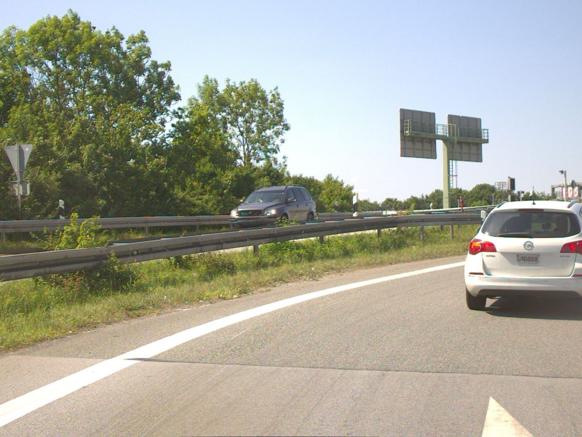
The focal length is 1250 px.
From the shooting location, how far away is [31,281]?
1779cm

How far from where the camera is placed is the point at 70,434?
7771 millimetres

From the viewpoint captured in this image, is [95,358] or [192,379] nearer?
[192,379]

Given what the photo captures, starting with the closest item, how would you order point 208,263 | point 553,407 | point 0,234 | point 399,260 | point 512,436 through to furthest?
point 512,436
point 553,407
point 208,263
point 399,260
point 0,234

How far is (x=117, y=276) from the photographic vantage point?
17692 millimetres

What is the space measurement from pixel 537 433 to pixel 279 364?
3361 mm

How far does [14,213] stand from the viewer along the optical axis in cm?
3636

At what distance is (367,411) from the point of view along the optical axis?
8982mm

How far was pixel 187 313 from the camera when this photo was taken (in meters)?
15.7

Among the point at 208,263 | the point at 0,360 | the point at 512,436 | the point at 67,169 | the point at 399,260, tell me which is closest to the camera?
the point at 512,436

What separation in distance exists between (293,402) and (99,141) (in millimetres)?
34775

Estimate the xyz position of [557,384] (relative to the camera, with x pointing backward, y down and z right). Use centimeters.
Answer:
(-1052, 138, 224)

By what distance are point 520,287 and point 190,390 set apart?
654 cm

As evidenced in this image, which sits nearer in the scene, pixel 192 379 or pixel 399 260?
pixel 192 379

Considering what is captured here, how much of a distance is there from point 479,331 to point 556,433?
6.10 m

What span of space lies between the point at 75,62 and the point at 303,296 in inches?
1393

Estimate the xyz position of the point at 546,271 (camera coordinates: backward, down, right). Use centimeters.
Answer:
(-1523, 65, 311)

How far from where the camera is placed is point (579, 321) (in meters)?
15.6

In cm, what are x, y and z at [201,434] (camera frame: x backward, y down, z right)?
(-784, 135, -56)

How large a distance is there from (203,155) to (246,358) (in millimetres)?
44785

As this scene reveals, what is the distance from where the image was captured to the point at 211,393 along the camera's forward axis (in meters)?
9.57

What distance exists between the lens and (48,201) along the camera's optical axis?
36580 millimetres

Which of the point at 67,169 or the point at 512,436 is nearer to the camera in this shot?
the point at 512,436
